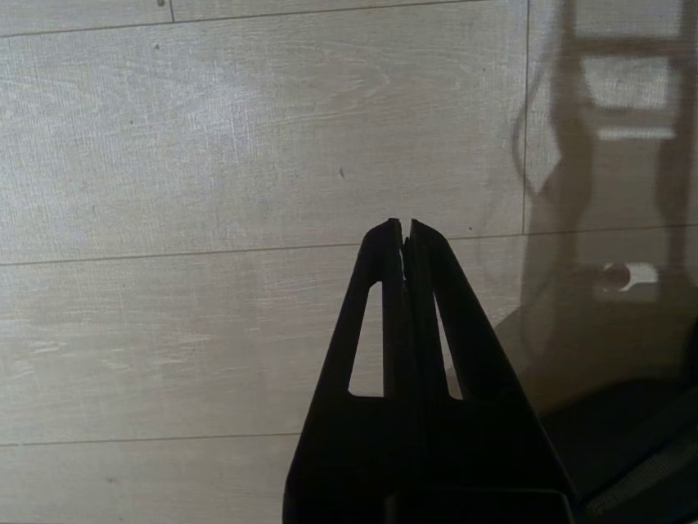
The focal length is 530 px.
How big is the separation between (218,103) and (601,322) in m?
0.40

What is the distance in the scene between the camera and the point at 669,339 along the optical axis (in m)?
0.50

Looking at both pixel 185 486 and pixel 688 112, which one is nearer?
pixel 688 112

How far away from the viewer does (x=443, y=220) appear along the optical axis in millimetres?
474

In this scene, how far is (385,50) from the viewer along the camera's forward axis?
17.05 inches

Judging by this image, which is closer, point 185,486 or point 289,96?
point 289,96

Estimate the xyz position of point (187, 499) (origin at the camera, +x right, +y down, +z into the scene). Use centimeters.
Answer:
(-17.4, 25.6, 57.7)

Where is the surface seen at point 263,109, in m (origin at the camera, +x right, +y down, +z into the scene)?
(-0.072, -0.129, 0.450)

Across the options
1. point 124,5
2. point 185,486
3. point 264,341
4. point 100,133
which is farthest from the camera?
point 185,486

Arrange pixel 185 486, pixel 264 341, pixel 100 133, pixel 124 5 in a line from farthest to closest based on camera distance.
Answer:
1. pixel 185 486
2. pixel 264 341
3. pixel 100 133
4. pixel 124 5

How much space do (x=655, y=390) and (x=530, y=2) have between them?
1.216ft

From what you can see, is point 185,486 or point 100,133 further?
point 185,486

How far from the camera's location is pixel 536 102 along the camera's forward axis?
0.44 metres

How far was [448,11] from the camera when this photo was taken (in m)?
0.42

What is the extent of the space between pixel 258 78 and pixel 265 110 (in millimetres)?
27

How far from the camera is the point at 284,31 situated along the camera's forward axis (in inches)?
16.98

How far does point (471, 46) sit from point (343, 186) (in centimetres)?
15.6

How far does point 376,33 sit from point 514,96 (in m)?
0.12

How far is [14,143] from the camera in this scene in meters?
0.47

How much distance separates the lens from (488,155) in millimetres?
456

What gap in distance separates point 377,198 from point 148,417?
0.33 m

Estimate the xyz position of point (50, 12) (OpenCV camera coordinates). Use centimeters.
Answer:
(-24.3, -20.3, 43.3)

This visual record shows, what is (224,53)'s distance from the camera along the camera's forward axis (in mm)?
438
